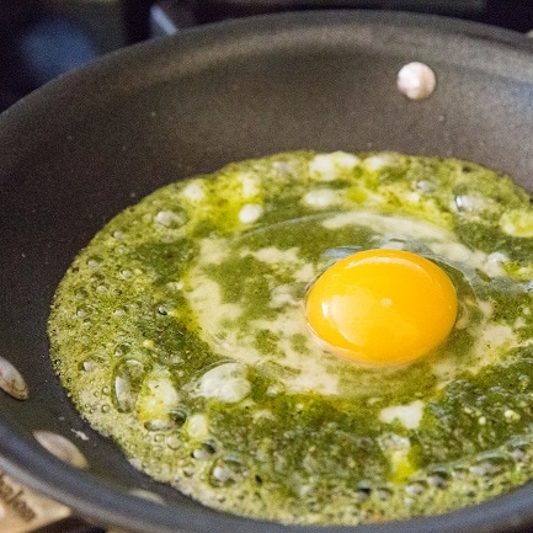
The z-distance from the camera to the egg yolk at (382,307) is 16 inches.
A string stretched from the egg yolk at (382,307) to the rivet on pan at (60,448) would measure 4 inches.
